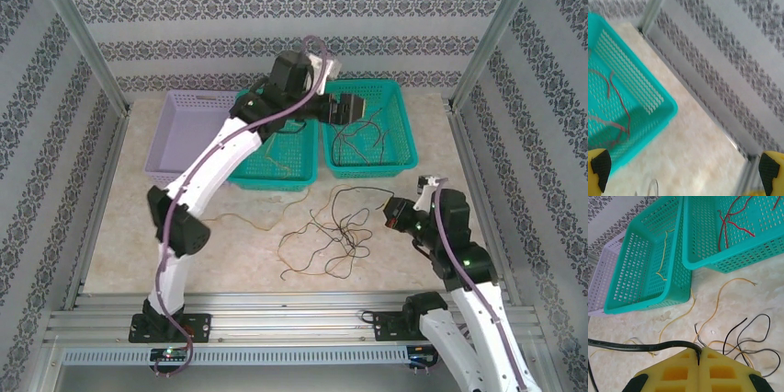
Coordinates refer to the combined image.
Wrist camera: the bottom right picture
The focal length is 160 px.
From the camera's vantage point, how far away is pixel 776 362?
241 mm

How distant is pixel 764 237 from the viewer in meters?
0.215

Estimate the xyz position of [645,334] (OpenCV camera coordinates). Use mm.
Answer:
(-118, 118, 476)

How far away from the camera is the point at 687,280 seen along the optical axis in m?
0.405

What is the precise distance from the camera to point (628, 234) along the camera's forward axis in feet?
1.851

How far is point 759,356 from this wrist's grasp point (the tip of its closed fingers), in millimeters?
215

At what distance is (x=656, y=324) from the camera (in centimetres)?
46.0

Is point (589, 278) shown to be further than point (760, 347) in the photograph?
Yes

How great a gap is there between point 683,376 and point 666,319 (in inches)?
14.83

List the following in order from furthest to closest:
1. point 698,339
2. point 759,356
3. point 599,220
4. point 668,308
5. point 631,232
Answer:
point 599,220 → point 631,232 → point 668,308 → point 698,339 → point 759,356

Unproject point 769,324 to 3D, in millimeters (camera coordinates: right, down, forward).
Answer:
(144, 51, 263)

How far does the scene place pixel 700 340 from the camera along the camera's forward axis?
1.138 feet

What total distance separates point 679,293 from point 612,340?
0.368 metres

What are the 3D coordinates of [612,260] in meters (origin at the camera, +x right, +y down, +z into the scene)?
(-0.340, -0.156, 0.770)

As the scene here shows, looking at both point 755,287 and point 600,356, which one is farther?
point 600,356

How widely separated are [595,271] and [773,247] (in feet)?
2.257

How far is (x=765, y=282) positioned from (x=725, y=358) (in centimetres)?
26.7

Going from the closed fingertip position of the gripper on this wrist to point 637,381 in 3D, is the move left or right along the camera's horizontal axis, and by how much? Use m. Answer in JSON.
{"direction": "left", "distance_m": 0.026}

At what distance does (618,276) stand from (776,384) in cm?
47.8

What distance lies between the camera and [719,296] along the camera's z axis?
0.356 meters

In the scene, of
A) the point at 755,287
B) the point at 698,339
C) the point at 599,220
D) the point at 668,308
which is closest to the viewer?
the point at 755,287

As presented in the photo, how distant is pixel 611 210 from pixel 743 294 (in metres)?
0.620

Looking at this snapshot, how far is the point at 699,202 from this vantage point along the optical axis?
1.365 ft

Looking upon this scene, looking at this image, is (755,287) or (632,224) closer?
(755,287)

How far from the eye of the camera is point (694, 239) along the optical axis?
1.140 feet

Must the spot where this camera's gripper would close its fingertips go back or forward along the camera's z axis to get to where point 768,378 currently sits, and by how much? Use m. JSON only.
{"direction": "forward", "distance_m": 0.149}

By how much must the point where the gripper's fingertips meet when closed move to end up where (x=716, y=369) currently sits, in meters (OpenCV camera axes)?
(0.006, -0.003, -0.023)
